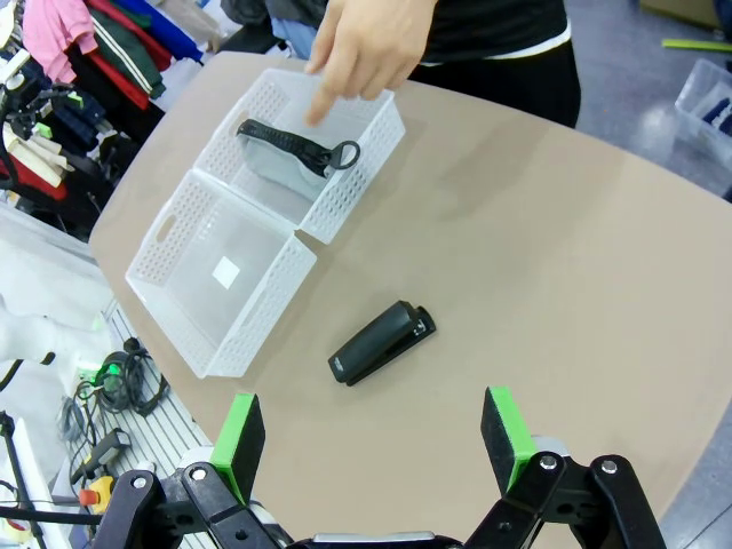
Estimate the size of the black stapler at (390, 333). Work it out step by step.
True size ≈ 12.1 cm
Edges: (332, 372), (426, 310)
Size in pixels = sqrt((426 - 332)^2 + (372 - 310)^2) = 113 px
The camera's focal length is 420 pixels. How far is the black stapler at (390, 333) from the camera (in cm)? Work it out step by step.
Distance from the camera = focal length * true size / size in pixels = 420 * 12.1 / 113 = 45.0 cm
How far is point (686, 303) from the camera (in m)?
0.33
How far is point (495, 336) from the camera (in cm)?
41.2
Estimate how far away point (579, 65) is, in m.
1.47
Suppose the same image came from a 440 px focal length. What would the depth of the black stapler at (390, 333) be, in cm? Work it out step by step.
Distance from the camera = focal length * true size / size in pixels = 440 * 12.1 / 113 = 47.1 cm
